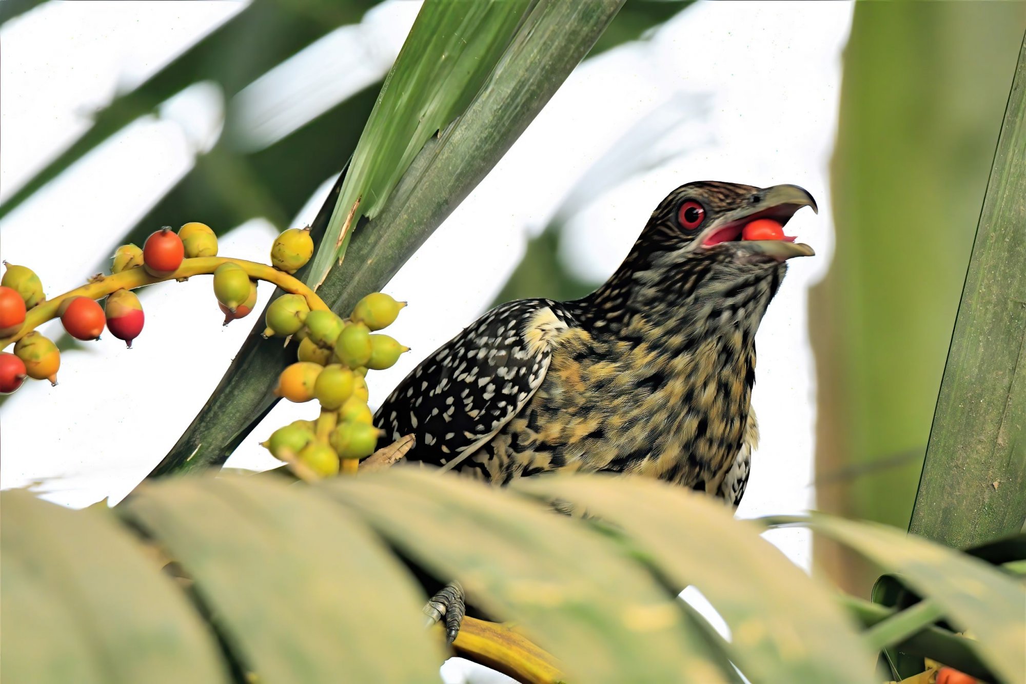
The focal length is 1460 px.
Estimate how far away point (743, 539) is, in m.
0.267
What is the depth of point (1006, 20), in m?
0.593
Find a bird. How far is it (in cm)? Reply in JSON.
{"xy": [614, 359], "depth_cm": 55.9}
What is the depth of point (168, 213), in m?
0.527
